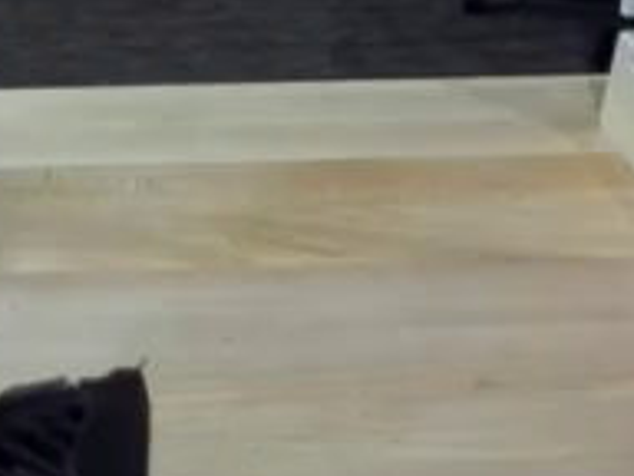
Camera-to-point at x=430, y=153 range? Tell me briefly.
It's 61.1 cm away.
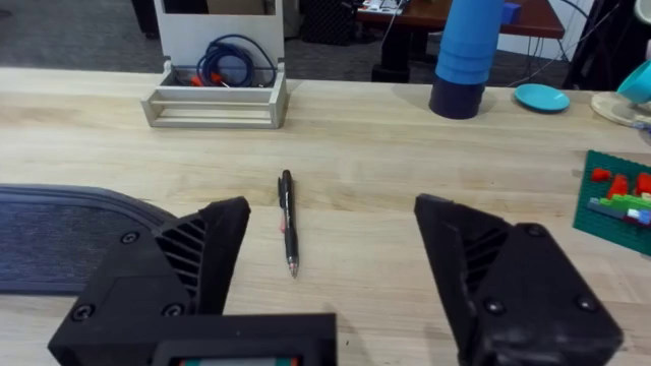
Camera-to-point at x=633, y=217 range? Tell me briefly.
It's 36.7 cm away.
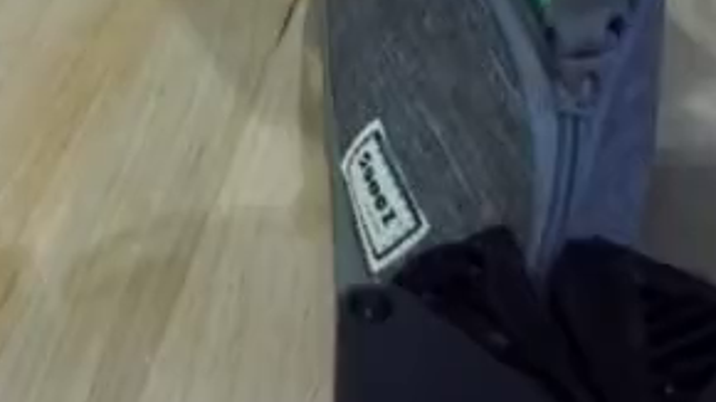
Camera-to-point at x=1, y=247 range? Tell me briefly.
It's 27.8 cm away.
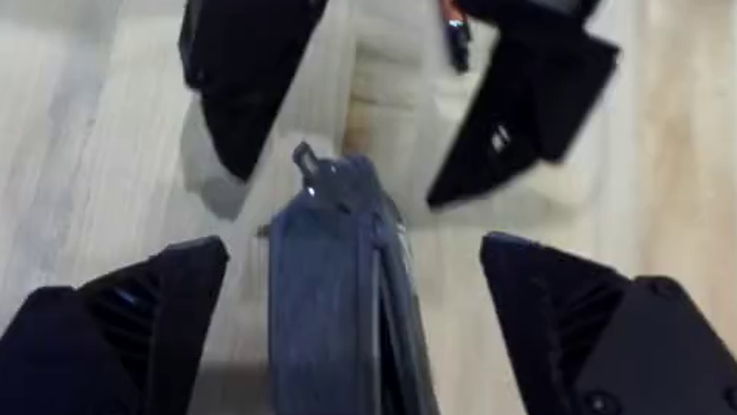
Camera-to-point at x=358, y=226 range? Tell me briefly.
It's 24.4 cm away.
